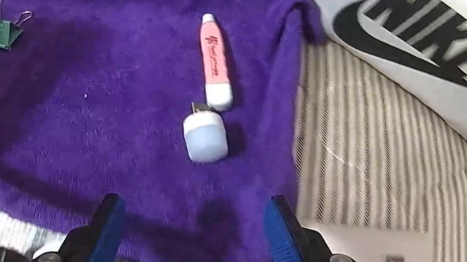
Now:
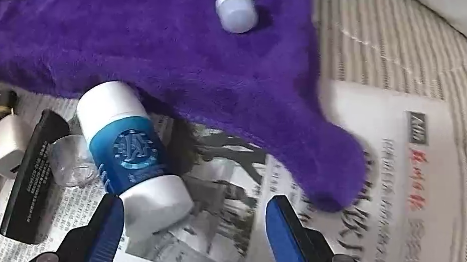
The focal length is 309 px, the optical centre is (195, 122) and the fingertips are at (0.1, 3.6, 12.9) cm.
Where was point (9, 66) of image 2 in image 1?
out of view
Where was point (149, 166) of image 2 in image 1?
out of view
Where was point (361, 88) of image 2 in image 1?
[339, 229]
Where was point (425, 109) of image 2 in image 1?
[404, 249]
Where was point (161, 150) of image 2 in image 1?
out of view
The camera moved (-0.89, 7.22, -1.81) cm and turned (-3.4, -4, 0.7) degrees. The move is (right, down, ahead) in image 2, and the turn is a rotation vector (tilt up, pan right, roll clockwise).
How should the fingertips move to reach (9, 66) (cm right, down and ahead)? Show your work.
In image 1: out of view, so can't triangulate
Depth by eye ~ 18.8 cm
Right of the camera ~ -13.1 cm
Down from the camera ~ -4.0 cm
Offset = (right, down, depth) - fingertips = (-13.1, -4.0, 18.8) - (0.1, 3.6, 12.9) = (-13.2, -7.6, 5.9) cm
Between the fingers? no
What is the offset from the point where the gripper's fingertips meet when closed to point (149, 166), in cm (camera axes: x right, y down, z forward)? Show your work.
In image 1: out of view, so can't triangulate
Depth by eye ~ 13.3 cm
Right of the camera = (x - centre x) * depth / focal length = (149 - 195) * 13.3 / 309 = -2.0 cm
Down from the camera = (y - centre y) * depth / focal length = (166 - 122) * 13.3 / 309 = 1.9 cm
Offset = (right, down, depth) - fingertips = (-2.0, 1.9, 13.3) - (0.1, 3.6, 12.9) = (-2.1, -1.7, 0.4) cm
Between the fingers? maybe
